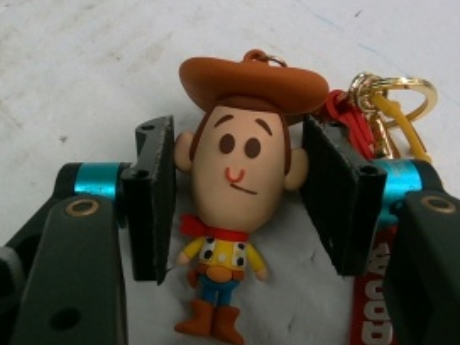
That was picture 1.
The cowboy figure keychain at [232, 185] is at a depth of 8.0 centimetres.
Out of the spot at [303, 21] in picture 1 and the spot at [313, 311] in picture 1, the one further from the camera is the spot at [303, 21] in picture 1.
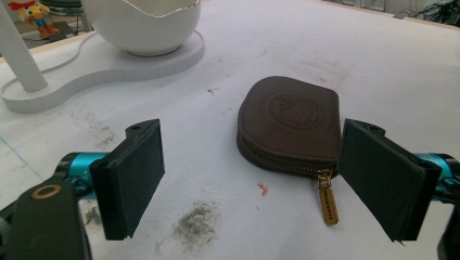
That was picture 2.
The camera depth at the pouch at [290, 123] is 19.1 centimetres.
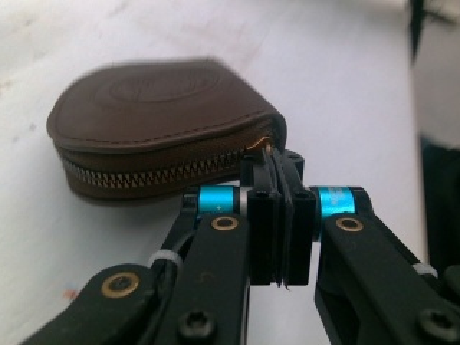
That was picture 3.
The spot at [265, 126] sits 13.0 centimetres from the camera.
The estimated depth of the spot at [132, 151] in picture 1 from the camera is 11.1 centimetres.
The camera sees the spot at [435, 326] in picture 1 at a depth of 5.6 centimetres.
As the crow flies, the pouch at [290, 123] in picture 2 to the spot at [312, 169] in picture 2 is 4.0 centimetres.
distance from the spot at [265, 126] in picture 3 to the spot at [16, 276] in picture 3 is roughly 11.6 centimetres
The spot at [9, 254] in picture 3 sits 13.0 centimetres from the camera.
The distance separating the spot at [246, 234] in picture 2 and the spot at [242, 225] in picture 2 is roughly 0.7 centimetres.
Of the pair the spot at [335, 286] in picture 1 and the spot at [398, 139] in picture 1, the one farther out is the spot at [398, 139] in picture 1.
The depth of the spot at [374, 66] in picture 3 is 29.9 centimetres.
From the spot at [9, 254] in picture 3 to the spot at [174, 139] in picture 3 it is 8.6 centimetres.
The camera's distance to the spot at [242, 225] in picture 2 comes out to 15.5 centimetres.
